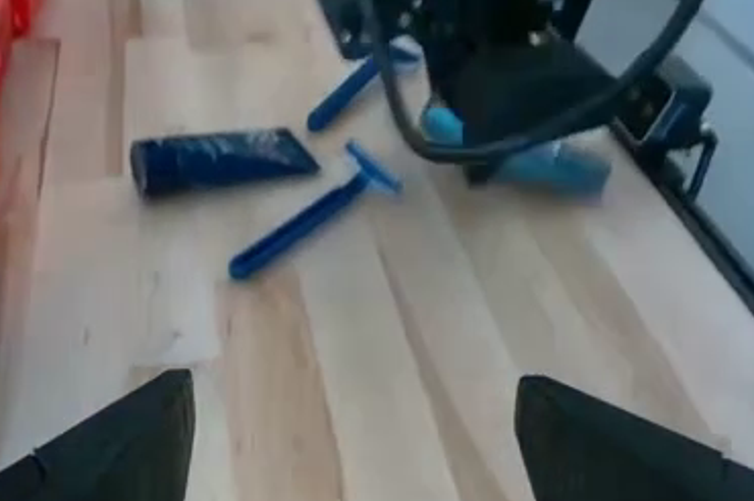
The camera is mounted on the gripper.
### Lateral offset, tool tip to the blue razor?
0.4cm to the left

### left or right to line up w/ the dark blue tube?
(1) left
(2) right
(1)

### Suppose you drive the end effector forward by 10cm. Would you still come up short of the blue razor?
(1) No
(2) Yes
(2)

